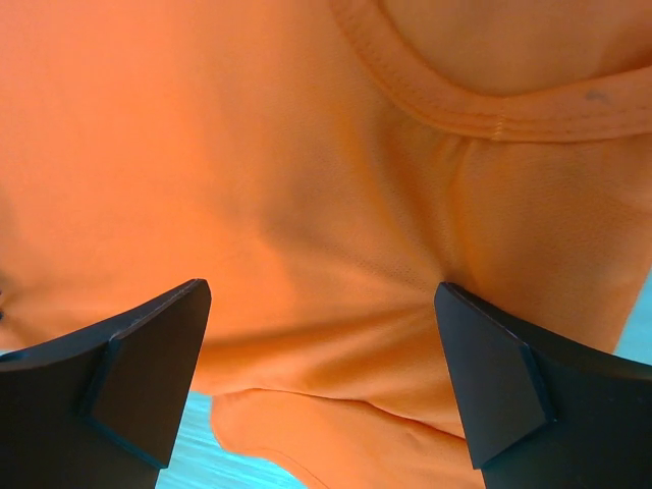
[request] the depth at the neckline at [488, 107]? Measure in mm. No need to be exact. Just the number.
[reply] 115
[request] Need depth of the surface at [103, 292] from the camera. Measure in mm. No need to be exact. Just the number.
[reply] 280
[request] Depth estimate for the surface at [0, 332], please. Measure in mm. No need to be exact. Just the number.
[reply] 393
